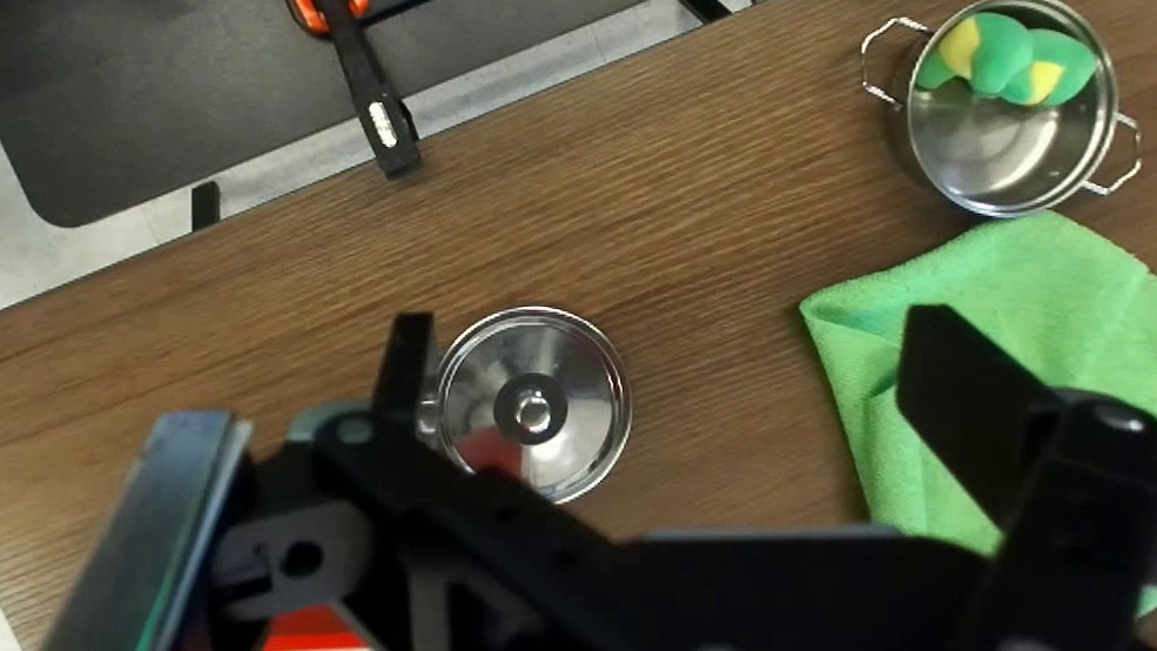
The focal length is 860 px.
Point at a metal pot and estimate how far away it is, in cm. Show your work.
Location: (1004, 154)
Edge pixels: (889, 133), (1115, 79)
Span in pixels = √((1115 − 889)² + (133 − 79)²) = 232 px
Actual span ≈ 9.8 cm
Distance from the camera = focal length × actual span / span in pixels = 860 × 9.8 / 232 = 36.3 cm
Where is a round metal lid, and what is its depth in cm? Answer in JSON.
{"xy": [530, 418], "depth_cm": 39.0}
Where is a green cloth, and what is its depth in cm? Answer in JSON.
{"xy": [1115, 334], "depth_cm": 40.3}
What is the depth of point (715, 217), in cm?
39.8
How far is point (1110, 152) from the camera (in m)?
0.400
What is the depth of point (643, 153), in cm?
39.3
